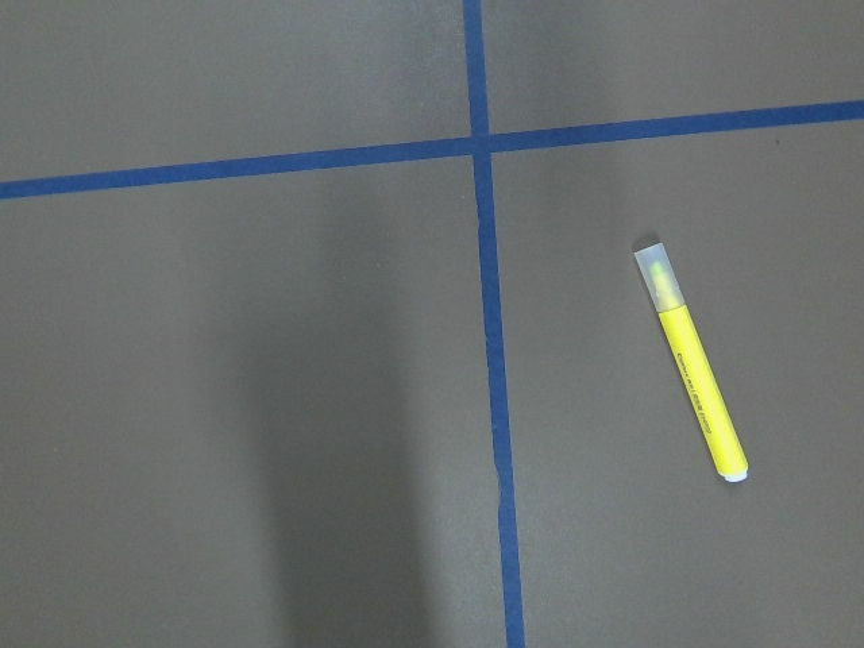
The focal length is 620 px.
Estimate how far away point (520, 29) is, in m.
0.348
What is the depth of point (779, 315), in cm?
34.1
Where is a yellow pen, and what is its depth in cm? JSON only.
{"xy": [693, 363], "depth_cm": 33.3}
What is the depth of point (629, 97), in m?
0.344
